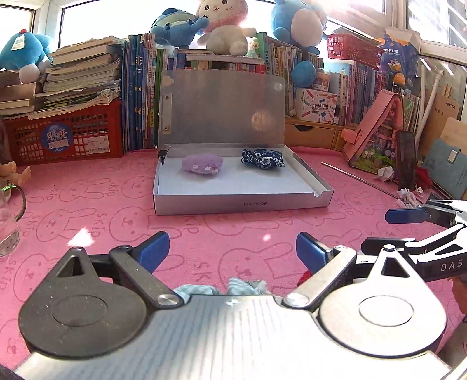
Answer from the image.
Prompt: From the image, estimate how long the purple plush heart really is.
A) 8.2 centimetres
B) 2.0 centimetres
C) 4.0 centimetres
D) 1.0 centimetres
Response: A

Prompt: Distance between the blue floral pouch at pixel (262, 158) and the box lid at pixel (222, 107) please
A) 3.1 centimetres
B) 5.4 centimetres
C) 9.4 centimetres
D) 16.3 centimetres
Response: D

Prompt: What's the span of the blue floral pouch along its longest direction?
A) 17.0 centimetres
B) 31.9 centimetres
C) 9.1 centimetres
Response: C

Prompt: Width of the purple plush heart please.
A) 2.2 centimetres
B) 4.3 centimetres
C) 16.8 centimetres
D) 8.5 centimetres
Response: B

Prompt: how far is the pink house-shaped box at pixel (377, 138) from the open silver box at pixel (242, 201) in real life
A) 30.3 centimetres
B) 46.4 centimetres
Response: B

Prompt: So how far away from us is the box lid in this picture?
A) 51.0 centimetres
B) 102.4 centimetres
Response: A

